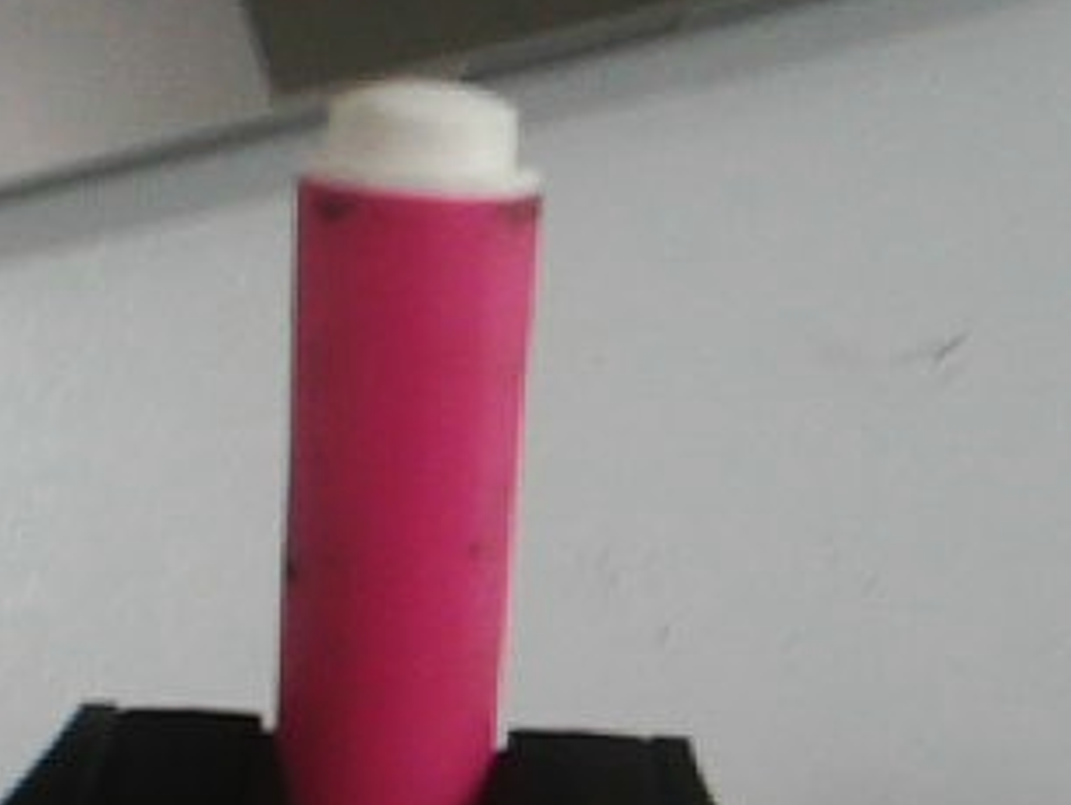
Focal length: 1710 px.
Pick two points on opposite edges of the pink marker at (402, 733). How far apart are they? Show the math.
True size: about 1.3 cm
Opposite edges: (281, 728), (494, 737)
Size in pixels = sqrt((494 - 281)^2 + (737 - 728)^2) = 213 px
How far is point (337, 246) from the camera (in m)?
0.10
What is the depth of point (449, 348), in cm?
9.7
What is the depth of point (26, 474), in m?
0.35
